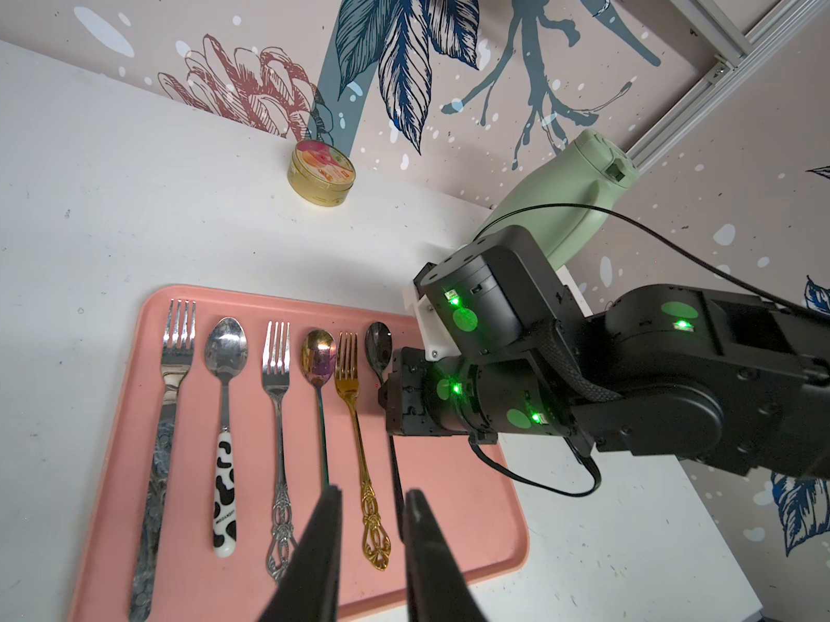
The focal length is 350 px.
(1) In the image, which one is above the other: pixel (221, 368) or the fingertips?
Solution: Pixel (221, 368).
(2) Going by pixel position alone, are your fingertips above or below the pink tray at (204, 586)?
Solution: Above.
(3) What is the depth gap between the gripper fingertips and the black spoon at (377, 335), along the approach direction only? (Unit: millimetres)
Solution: 283 mm.
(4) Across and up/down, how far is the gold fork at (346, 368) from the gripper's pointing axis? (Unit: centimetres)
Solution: Left 3.3 cm, down 14.6 cm.
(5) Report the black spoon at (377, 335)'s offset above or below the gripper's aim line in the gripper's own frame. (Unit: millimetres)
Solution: Down 126 mm.
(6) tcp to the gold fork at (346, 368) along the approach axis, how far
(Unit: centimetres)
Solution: 25.2 cm.
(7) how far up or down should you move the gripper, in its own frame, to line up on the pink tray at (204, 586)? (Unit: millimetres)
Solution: Down 184 mm.
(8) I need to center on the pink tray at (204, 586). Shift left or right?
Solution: Left.
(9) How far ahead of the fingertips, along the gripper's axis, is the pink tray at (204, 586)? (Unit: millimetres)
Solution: 70 mm.
